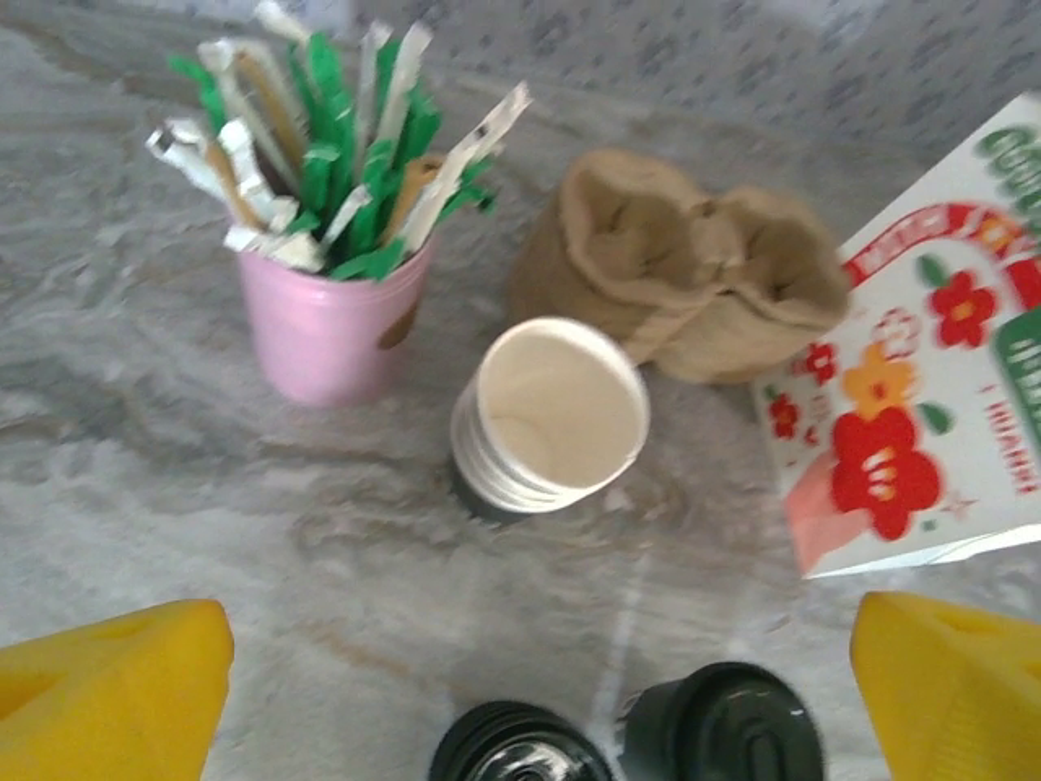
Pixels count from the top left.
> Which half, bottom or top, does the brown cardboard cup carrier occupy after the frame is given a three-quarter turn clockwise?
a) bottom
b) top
b
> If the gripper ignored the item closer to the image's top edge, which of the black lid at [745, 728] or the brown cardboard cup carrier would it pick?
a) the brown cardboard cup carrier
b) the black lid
b
